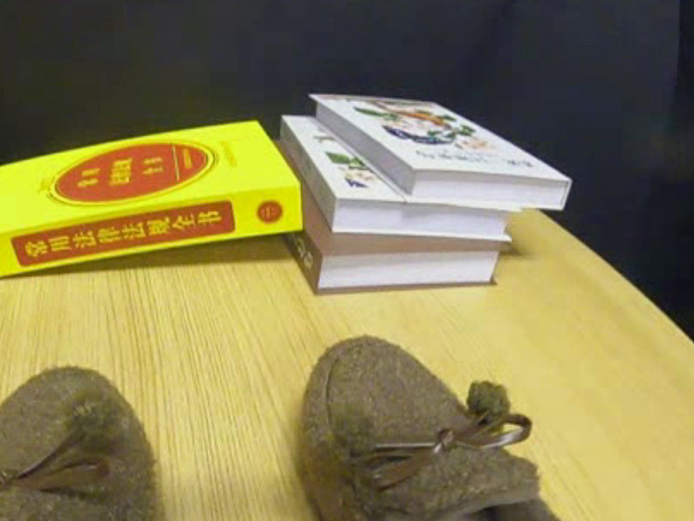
the wooden table at (224, 330) distance from lens - 35.3 cm.
yellow book pixel - (129, 196)
